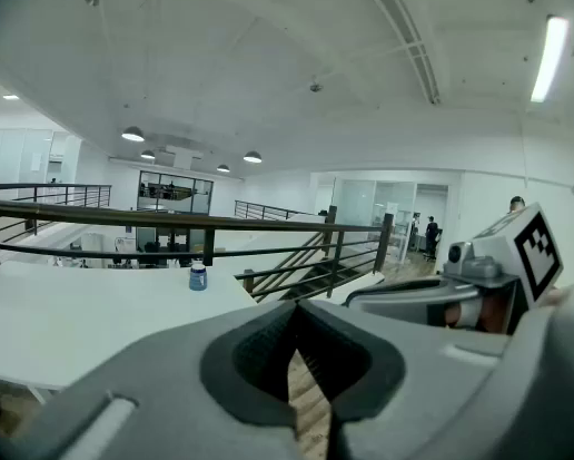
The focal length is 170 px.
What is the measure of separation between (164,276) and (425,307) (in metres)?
0.911

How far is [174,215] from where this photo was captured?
0.826 m

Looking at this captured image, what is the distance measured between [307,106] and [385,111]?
173.8cm

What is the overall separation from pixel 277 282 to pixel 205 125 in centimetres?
490.9

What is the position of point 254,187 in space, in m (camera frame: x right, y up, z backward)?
(-1.220, 1.556, -6.031)

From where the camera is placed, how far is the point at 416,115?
240.8 cm

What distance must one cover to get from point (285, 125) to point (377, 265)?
4.149 metres

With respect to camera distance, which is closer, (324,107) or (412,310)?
(412,310)

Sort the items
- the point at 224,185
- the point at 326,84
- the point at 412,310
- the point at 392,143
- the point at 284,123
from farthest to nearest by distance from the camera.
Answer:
1. the point at 224,185
2. the point at 284,123
3. the point at 392,143
4. the point at 326,84
5. the point at 412,310

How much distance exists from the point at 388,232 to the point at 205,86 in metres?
4.998

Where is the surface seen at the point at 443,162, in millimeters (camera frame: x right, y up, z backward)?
(2909, 1248, -2257)

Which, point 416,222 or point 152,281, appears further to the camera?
point 416,222

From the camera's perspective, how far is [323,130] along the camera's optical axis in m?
3.851

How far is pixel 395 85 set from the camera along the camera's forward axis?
6.806ft

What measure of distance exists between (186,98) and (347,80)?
3682 mm

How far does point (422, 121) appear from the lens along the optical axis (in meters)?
2.394

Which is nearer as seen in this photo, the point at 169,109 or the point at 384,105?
the point at 384,105

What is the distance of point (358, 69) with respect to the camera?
1.967m

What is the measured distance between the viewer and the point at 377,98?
2.558m

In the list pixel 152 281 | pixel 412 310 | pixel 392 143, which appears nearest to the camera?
pixel 412 310

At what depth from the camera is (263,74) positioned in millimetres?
2468

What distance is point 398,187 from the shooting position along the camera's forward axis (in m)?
4.431

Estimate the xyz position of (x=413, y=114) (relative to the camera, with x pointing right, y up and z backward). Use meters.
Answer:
(2.546, 2.345, -2.438)
